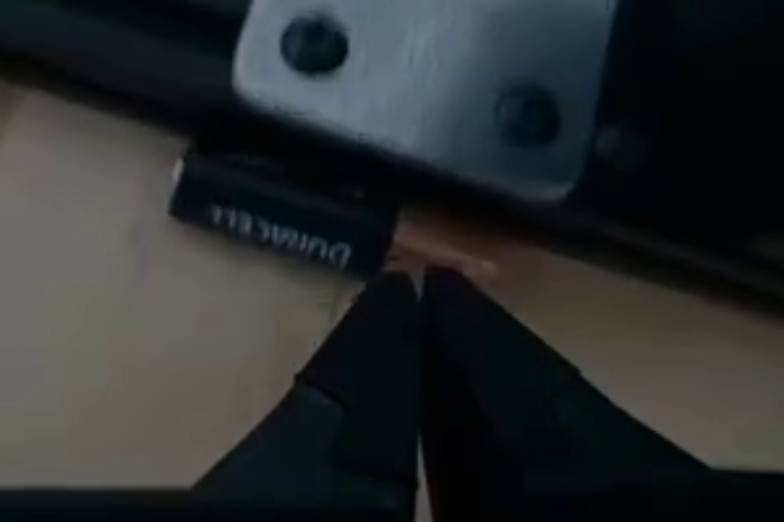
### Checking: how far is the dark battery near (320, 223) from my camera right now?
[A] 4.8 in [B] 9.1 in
A

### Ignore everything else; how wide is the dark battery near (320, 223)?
0.4 in

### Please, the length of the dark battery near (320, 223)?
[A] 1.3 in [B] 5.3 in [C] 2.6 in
A

